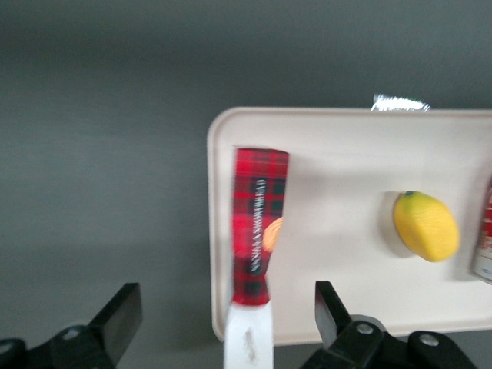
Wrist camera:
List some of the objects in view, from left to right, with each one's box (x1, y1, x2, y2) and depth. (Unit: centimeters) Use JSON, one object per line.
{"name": "white tray", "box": [208, 108, 492, 345], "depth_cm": 34.0}
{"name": "red plaid spatula", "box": [224, 148, 289, 369], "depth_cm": 22.5}
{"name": "yellow lemon", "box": [393, 191, 460, 261], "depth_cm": 31.0}

